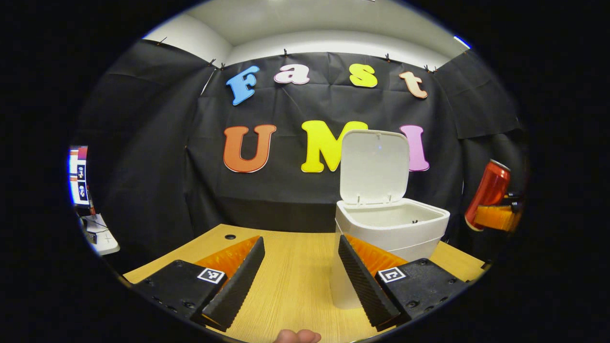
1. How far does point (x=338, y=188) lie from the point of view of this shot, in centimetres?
74.2
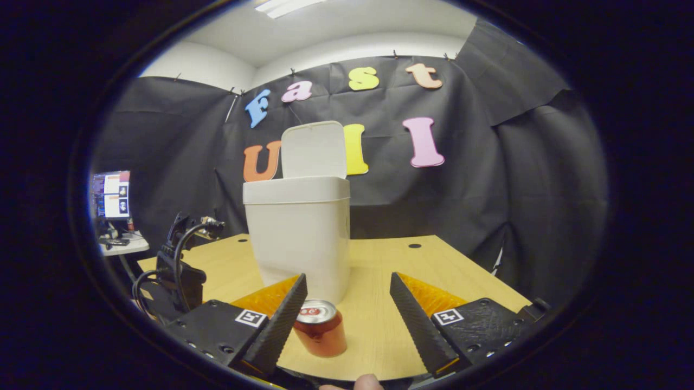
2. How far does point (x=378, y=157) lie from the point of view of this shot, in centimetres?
80.1
